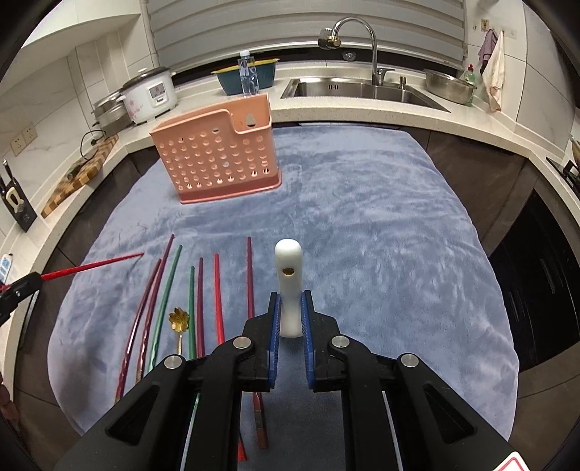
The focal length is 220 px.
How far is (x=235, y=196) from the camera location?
0.355m

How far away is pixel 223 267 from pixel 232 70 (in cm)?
76.0

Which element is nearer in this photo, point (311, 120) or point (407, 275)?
point (407, 275)

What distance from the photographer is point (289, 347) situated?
7.65 inches

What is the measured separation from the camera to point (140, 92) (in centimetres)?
60.6

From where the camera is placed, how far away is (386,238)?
0.850 feet

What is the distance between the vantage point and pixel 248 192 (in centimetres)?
35.3

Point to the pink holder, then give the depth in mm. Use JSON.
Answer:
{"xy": [218, 156], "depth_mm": 299}

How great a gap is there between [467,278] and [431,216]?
0.342 ft

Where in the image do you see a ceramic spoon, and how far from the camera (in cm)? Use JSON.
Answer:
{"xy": [289, 275], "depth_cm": 11.0}

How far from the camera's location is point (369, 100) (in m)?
0.536

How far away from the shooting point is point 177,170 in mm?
314

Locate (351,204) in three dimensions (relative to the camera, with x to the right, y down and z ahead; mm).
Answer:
(83, -55, 302)

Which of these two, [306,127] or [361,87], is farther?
[361,87]

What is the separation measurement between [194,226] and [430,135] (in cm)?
66.6

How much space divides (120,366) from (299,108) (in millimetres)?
639

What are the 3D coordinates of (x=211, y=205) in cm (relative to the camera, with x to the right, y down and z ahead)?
(-13.0, -6.2, 34.8)

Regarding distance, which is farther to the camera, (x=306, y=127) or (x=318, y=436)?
(x=306, y=127)

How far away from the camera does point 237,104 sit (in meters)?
0.293
